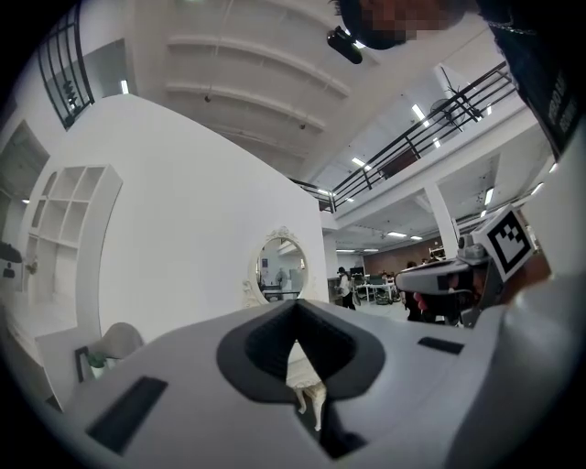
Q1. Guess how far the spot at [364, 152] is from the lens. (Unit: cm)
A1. Estimated at 449.9 cm.

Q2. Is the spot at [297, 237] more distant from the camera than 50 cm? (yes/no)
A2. yes

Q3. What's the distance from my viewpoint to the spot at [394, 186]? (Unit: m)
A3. Roughly 2.361 m.

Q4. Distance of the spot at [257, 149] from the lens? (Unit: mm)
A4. It's about 4523 mm away.

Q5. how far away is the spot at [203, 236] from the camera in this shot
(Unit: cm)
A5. Its depth is about 90.0 cm.

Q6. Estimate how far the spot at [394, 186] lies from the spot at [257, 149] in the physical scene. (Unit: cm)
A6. Around 453.5 cm.

